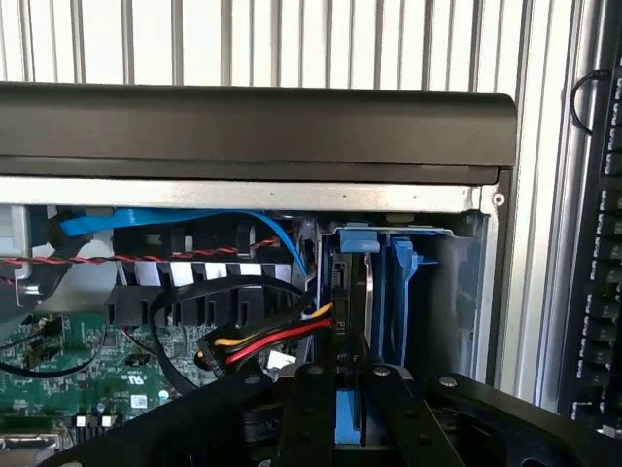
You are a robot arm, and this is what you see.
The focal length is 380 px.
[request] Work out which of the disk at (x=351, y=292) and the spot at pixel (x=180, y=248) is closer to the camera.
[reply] The disk at (x=351, y=292).
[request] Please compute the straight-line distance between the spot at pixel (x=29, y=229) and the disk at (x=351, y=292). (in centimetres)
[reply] About 14.2 cm.
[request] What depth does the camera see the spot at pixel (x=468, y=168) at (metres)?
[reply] About 0.151 m.
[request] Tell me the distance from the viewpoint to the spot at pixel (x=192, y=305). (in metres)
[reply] About 0.235 m.
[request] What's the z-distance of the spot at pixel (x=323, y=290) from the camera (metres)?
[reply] About 0.182 m.
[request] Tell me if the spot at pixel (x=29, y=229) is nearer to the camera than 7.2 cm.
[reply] No.
